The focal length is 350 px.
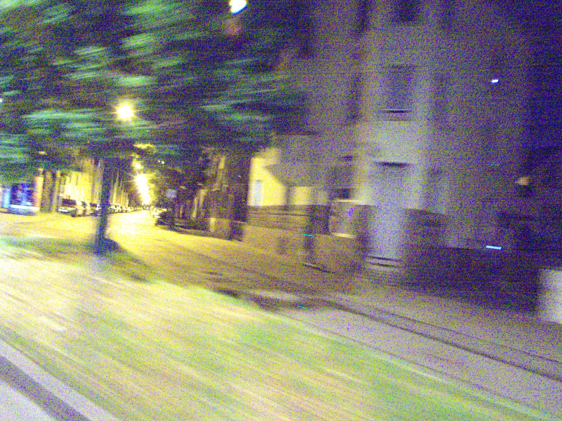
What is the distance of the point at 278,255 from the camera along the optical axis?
1540 cm

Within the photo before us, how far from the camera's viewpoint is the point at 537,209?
1172 inches

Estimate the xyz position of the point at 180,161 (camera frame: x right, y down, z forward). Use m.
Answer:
(-1.57, -0.73, 5.47)

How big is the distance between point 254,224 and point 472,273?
34.7 feet

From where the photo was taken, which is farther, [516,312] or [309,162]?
[309,162]

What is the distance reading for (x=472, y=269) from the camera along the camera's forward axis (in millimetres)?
12732

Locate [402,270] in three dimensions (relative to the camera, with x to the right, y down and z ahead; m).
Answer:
(3.79, 1.80, 10.65)

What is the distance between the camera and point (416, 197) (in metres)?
10.8

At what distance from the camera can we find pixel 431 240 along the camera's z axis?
11111 mm

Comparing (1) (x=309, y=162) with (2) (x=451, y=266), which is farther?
(1) (x=309, y=162)

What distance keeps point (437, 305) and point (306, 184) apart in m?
7.21

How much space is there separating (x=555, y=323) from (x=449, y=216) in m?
4.89

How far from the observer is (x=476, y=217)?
12843 mm

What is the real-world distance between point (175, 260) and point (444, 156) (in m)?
9.49

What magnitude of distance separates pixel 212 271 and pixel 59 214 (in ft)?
70.0

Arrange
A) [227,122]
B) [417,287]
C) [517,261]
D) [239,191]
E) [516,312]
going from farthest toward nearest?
[239,191]
[517,261]
[417,287]
[516,312]
[227,122]

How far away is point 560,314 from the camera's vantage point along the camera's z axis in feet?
24.0

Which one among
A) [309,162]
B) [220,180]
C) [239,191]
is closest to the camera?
[309,162]

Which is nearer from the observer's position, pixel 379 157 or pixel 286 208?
pixel 379 157

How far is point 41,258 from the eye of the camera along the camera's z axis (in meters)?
7.65

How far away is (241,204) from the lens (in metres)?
23.8

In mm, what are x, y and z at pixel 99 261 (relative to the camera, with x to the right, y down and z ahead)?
(-2965, 812, 5732)

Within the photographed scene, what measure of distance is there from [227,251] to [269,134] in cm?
1043
